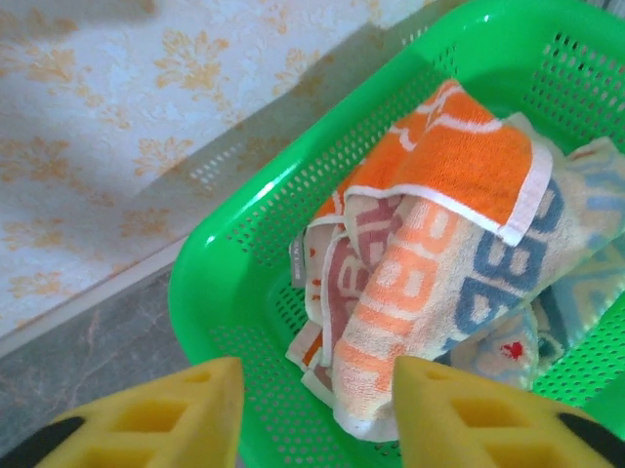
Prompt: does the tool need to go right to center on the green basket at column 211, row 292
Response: No

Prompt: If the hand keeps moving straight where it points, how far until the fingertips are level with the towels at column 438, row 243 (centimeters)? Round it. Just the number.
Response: 13

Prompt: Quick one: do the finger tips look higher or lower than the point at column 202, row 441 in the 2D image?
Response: Higher

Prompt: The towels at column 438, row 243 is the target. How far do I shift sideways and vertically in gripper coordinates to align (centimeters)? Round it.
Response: right: 7, down: 3

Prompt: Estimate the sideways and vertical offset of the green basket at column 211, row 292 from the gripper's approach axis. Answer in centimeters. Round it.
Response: left: 8, down: 10

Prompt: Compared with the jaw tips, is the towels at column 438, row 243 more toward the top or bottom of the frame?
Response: Top

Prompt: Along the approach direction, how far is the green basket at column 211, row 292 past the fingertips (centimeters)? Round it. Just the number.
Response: 18

